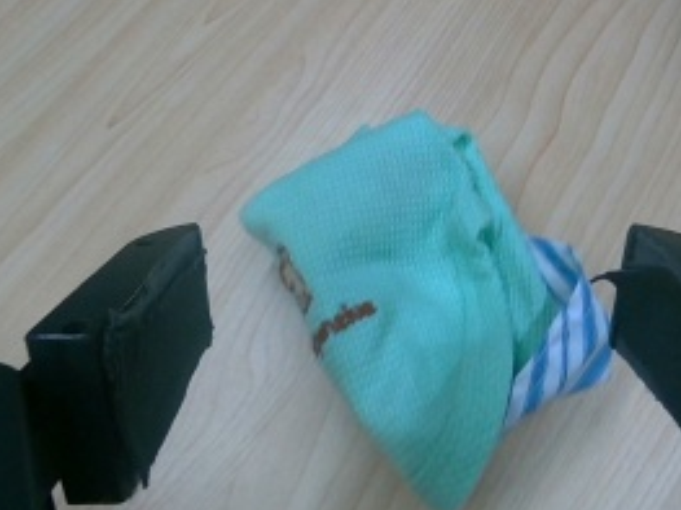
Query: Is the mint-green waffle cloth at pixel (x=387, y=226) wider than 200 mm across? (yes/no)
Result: no
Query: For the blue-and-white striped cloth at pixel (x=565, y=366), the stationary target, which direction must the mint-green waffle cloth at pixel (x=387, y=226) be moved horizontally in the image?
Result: right
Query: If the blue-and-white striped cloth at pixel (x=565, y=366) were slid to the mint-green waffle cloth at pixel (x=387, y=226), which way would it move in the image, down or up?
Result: up
